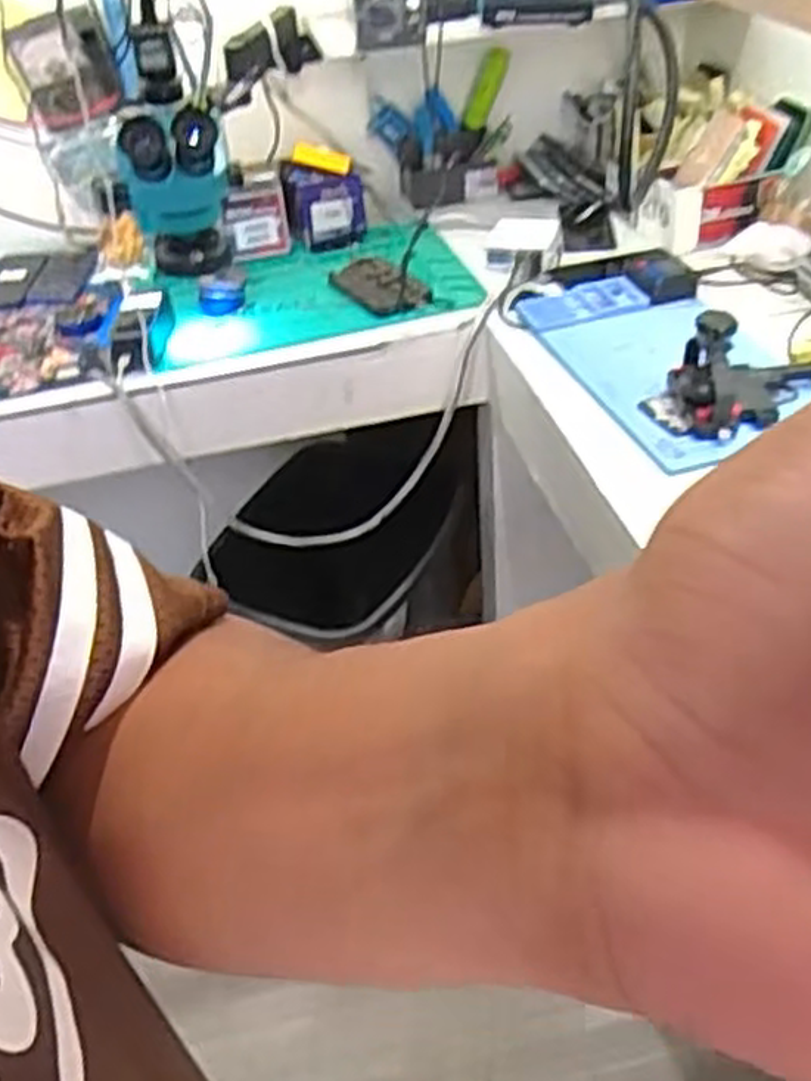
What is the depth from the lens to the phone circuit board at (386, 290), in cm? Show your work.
Opposite edges: (347, 262), (415, 310)
Actual size across the line of sight ≈ 11.3 cm
Size in pixels = √((415 − 347)² + (310 − 262)²) = 83 px
Focal length ≈ 1030 px
Depth = focal length × actual size / size in pixels = 1030 × 11.3 / 83 = 140.2 cm
